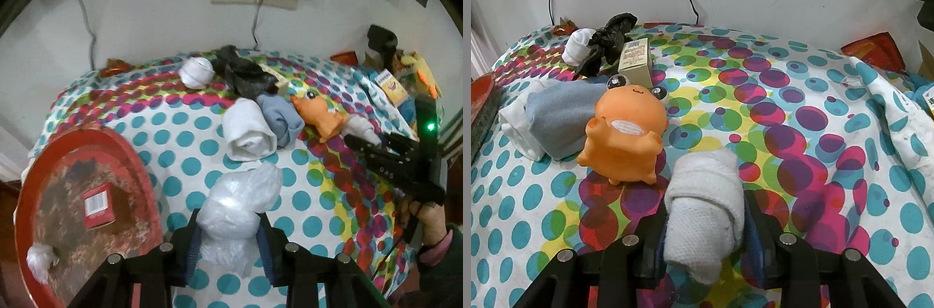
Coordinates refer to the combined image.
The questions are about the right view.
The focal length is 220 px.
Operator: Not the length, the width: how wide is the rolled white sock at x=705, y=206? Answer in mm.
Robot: 32
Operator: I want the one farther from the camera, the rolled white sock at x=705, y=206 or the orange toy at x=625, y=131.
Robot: orange toy
